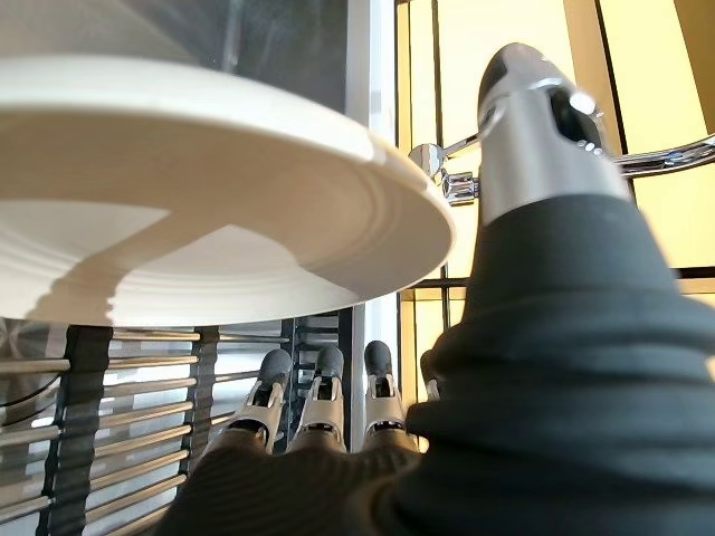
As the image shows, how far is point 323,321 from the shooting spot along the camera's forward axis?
0.33 metres

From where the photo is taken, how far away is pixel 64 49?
315mm

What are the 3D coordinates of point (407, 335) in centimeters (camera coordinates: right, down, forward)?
(7.1, 8.1, 42.5)

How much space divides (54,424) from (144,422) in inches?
1.99

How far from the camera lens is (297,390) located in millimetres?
316

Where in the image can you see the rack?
(134, 369)

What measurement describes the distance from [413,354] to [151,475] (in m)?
0.29

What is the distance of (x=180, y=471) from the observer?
0.757 feet

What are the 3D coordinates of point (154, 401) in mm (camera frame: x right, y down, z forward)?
(-124, 84, 218)

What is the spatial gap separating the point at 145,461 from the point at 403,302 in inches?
12.05

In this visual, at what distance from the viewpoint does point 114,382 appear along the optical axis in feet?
0.65

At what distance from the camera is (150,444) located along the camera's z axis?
0.21 metres

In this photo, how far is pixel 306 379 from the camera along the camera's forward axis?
0.32 metres

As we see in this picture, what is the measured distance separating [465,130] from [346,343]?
14.23 inches

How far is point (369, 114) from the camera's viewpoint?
416 millimetres

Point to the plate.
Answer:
[201,190]
